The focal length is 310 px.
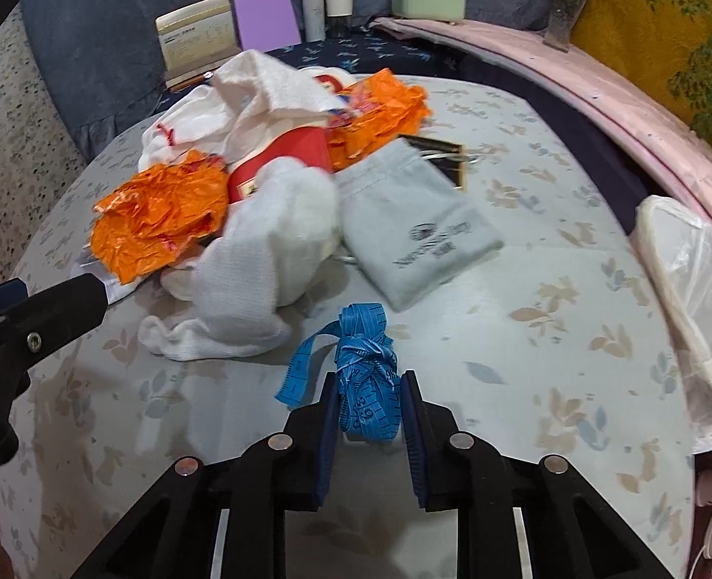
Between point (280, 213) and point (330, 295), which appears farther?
point (330, 295)

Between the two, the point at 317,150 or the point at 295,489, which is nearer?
the point at 295,489

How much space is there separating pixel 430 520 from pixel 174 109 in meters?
0.33

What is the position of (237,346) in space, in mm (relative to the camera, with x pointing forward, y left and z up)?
(133, 54, -25)

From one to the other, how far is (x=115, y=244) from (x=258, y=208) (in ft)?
0.30

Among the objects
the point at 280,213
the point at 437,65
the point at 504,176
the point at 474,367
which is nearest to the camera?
the point at 280,213

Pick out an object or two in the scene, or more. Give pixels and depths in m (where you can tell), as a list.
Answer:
- knotted blue tape measure (367, 350): 0.116 m
- curved pink ledge (647, 113)
- grey pouch (414, 228): 0.162 m
- white liner (702, 290)
- sock (264, 249): 0.106 m

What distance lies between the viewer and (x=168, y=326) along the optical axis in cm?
15.5

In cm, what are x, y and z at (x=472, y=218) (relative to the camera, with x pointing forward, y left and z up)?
(16.3, -6.4, 4.0)

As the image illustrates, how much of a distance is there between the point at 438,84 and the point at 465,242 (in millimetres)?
314

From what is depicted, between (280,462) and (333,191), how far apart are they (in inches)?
3.86

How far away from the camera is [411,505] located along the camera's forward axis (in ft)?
0.33

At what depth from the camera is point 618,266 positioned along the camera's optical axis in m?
0.16

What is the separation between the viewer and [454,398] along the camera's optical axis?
0.410 ft

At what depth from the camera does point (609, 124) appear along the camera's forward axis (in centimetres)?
27.6

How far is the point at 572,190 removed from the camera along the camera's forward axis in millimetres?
203

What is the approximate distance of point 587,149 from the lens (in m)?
0.43

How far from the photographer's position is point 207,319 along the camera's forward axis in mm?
128
